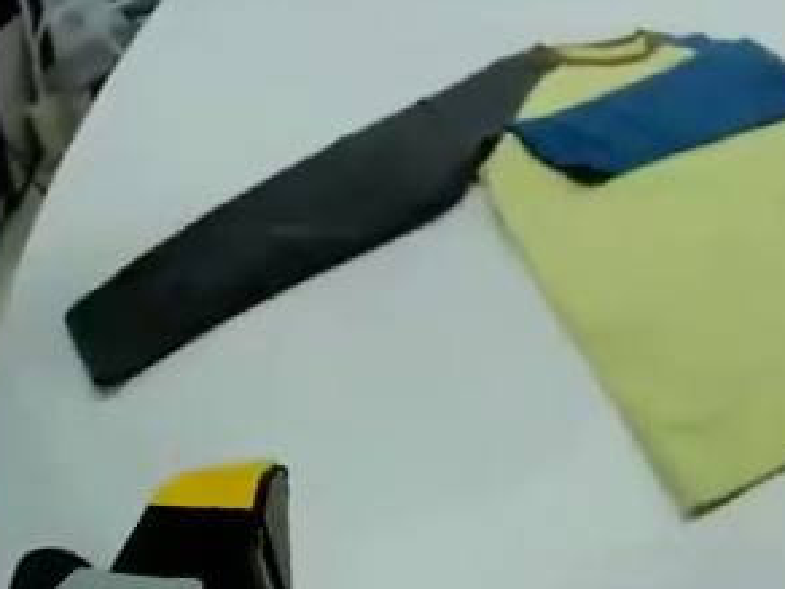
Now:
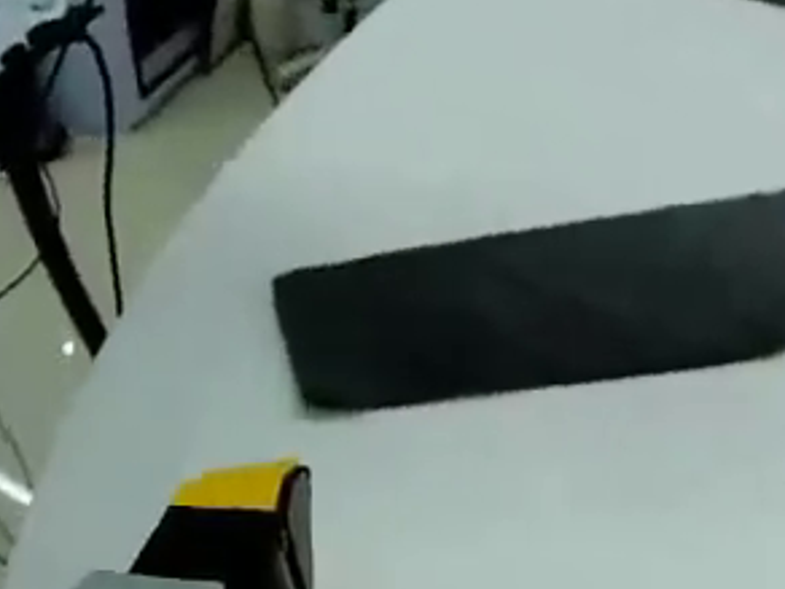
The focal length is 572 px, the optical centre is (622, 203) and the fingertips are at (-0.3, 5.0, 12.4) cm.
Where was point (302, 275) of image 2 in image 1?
[83, 302]
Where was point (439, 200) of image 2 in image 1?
[170, 203]
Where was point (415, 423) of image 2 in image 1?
[170, 368]
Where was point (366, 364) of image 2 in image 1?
[133, 340]
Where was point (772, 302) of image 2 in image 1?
[429, 180]
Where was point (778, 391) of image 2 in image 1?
[439, 247]
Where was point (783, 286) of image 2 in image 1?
[439, 164]
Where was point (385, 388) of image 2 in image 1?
[148, 351]
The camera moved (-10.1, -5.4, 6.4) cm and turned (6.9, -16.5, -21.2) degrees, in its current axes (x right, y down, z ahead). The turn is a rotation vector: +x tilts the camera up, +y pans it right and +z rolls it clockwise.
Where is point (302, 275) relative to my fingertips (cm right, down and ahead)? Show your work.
Match in image 1: (83, 302)
Lens distortion: too large to triangulate
Depth ≈ 25.3 cm
Right of the camera ≈ -16.1 cm
Down from the camera ≈ 3.6 cm
Offset = (right, down, depth) - fingertips = (-16.1, 3.6, 25.3) - (-0.3, 5.0, 12.4) = (-15.8, -1.4, 12.9) cm
Between the fingers? no
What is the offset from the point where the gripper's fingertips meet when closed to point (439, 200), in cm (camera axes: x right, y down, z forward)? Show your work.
Match in image 1: (170, 203)
Lens distortion: too large to triangulate
Depth ≈ 33.7 cm
Right of the camera ≈ -11.2 cm
Down from the camera ≈ -0.2 cm
Offset = (right, down, depth) - fingertips = (-11.2, -0.2, 33.7) - (-0.3, 5.0, 12.4) = (-10.9, -5.2, 21.3) cm
Between the fingers? no
